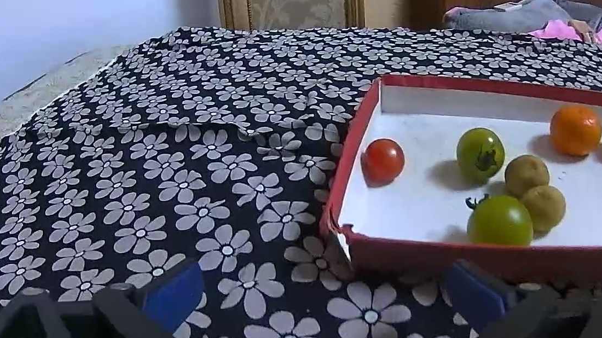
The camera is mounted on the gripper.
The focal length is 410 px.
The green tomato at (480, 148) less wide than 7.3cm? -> Yes.
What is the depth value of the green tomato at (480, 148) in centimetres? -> Along the camera's viewing axis, the green tomato at (480, 148) is 24.5cm out.
